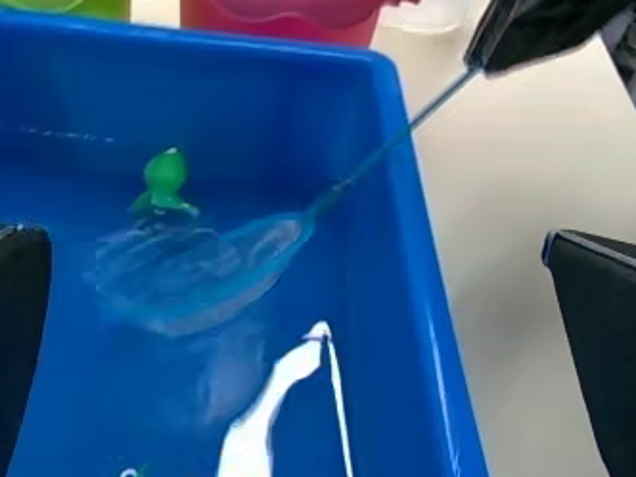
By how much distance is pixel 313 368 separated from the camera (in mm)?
254

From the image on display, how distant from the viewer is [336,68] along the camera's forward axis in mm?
293

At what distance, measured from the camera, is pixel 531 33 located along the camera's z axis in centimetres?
23.5

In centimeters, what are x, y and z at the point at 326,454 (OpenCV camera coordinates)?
(0.2, 6.6, 23.2)

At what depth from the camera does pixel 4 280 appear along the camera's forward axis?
3.08 inches

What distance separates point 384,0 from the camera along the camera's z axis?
1.117 ft

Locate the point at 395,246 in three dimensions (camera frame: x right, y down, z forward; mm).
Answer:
(23, 2, 226)

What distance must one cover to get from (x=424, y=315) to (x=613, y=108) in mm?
316

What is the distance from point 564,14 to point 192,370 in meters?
0.163

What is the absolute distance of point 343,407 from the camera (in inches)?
9.69

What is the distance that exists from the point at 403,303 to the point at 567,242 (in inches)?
4.70

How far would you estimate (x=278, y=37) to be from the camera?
12.69 inches

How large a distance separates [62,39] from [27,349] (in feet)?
0.708

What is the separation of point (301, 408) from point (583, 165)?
243 mm

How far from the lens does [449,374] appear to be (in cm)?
19.0

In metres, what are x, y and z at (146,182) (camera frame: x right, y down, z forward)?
(-0.071, -0.023, 0.305)

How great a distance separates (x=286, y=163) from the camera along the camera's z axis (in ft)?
1.031
